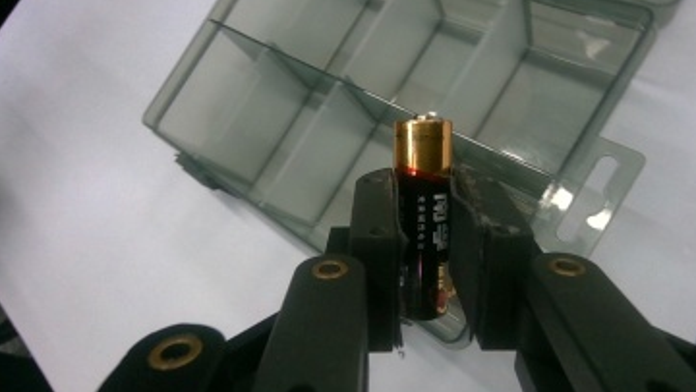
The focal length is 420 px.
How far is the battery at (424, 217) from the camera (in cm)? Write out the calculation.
Physical size ≈ 4.4 cm
Edges: (423, 116), (425, 319)
Size in the image = √((425 − 423)² + (319 − 116)²) = 203 px
Distance from the camera = focal length × physical size / size in the image = 420 × 4.4 / 203 = 9.1 cm
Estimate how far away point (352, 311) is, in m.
0.062
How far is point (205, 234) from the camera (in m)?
0.237
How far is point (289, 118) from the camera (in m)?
0.229
